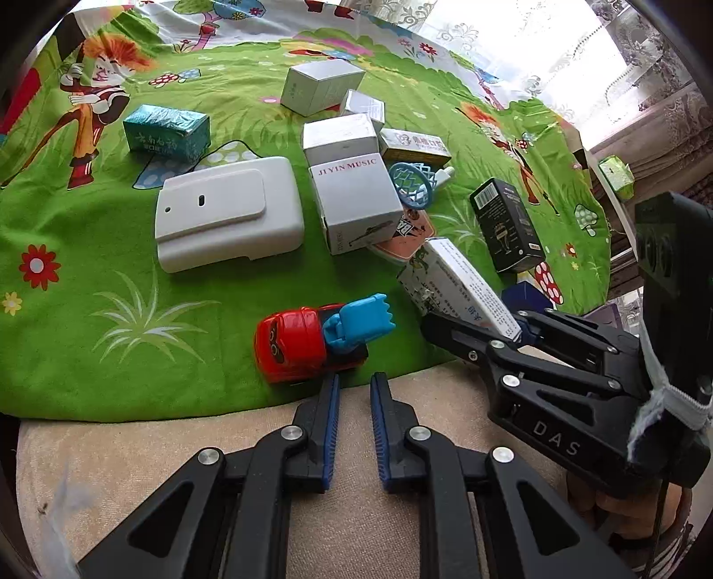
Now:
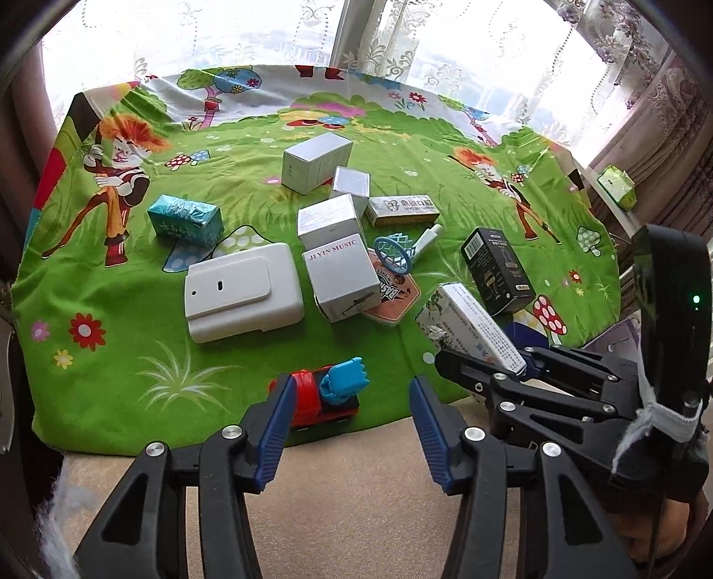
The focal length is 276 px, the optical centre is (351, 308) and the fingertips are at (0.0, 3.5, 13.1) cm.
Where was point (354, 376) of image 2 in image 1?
[375, 318]
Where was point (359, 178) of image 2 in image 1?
[372, 104]
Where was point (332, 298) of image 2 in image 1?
[344, 221]
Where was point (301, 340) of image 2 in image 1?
[295, 273]
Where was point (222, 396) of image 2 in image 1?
[195, 340]
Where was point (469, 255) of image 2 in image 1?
[478, 205]
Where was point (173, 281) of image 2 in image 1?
[143, 200]
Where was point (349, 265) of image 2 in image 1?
[367, 185]
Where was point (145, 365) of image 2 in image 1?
[102, 303]
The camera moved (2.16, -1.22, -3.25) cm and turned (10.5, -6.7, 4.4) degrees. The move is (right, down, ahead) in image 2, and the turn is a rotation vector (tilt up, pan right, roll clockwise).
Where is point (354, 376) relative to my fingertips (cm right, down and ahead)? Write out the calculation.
Match in image 1: (375, 318)
Lens distortion: small
Without the rotation = (375, 318) rotated by (-10.5, 6.7, -4.4) degrees = (412, 367)
Shift in x = 412 - 354 = 58 px
Pixels from centre = 412 - 351 = 61 px
Depth = (focal length * move right - pixels from centre * move ahead) / shift = (276 * 2.16 - 61 * (-3.25)) / 58 = (596.16 - (-198.25)) / 58 = 794.41 / 58 = 13.7 cm
Right of the camera = (x - centre x) * depth / focal length = (354 - 351) * 13.7 / 276 = 0.1 cm
Down from the camera = (y - centre y) * depth / focal length = (376 - 308) * 13.7 / 276 = 3.4 cm
From the fingertips = (right, down, depth) - fingertips = (0.1, 3.4, 13.7) - (0.0, 3.5, 13.1) = (0.1, -0.1, 0.6) cm
If I closed now, would that point be between the fingertips? maybe
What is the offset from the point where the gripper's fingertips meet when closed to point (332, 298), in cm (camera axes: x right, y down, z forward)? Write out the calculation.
Match in image 1: (344, 221)
Lens distortion: small
Without the rotation = (344, 221) rotated by (-10.5, 6.7, -4.4) degrees = (372, 274)
Shift in x = 372 - 332 = 40 px
Pixels from centre = 372 - 351 = 21 px
Depth = (focal length * move right - pixels from centre * move ahead) / shift = (276 * 2.16 - 21 * (-3.25)) / 40 = (596.16 - (-68.25)) / 40 = 664.41 / 40 = 16.6 cm
Right of the camera = (x - centre x) * depth / focal length = (332 - 351) * 16.6 / 276 = -1.1 cm
Down from the camera = (y - centre y) * depth / focal length = (298 - 308) * 16.6 / 276 = -0.6 cm
From the fingertips = (right, down, depth) - fingertips = (-1.1, -0.6, 16.6) - (0.0, 3.5, 13.1) = (-1.1, -4.1, 3.5) cm
If I closed now, would that point be between the fingertips? no
